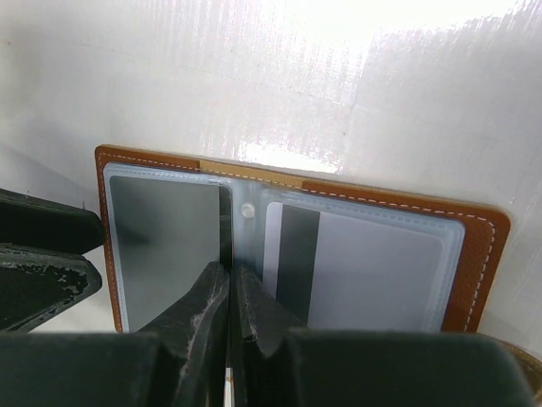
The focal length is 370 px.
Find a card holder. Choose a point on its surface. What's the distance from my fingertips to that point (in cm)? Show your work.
Where the fingertips would meet: pixel (234, 272), depth ≈ 14.9 cm
Card holder: pixel (353, 256), depth ≈ 12.2 cm
Forward = object depth - fingertip depth = 12.2 - 14.9 = -2.7 cm
Right of the fingertips ≈ 4.0 cm
Down from the fingertips ≈ -0.9 cm
Distance = √(forward² + right² + down²) = √((-2.7)² + 4.0² + (-0.9)²) = 4.9 cm
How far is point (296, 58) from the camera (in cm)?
11.2
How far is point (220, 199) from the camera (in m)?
0.139
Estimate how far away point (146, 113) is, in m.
0.145
